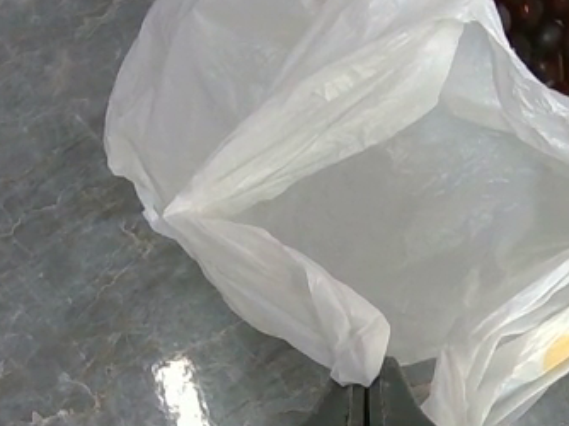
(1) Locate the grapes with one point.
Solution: column 532, row 0
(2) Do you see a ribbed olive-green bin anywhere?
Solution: no
